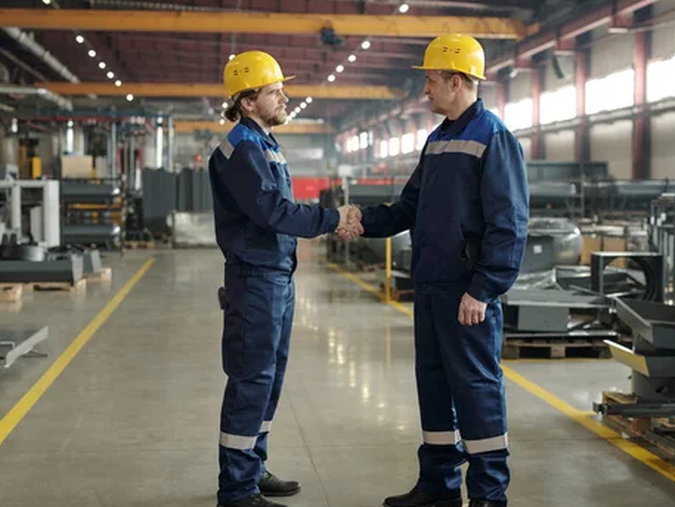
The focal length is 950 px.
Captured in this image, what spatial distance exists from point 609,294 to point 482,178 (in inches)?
229

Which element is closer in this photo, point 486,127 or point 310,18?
point 486,127

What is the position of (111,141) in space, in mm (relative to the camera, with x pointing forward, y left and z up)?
(25113, 5888, 2928)

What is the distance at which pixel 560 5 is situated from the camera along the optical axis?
73.0 feet

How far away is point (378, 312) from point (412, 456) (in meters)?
6.39

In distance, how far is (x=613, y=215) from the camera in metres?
18.8

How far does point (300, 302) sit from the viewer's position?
12.6 metres

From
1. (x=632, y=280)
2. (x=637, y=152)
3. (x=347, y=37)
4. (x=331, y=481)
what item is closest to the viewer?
(x=331, y=481)

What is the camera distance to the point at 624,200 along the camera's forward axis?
730 inches

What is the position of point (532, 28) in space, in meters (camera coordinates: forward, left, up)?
(23.69, -4.87, 5.61)

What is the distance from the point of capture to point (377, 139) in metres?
48.4

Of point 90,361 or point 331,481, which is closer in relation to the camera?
point 331,481

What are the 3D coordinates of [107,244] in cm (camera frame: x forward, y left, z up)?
(2151, 514, 20)

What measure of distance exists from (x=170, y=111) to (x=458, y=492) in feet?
80.9

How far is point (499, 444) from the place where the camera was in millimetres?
4030

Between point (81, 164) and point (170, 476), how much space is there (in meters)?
18.3

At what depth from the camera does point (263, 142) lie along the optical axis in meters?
4.22

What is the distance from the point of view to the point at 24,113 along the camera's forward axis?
25.6 metres

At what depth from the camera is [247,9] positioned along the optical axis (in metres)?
22.8

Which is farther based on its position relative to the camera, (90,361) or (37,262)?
(37,262)

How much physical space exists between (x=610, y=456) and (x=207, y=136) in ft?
117

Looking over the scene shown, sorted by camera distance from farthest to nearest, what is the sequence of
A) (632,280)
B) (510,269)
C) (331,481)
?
(632,280) → (331,481) → (510,269)

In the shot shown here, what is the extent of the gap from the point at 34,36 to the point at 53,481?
2669 cm
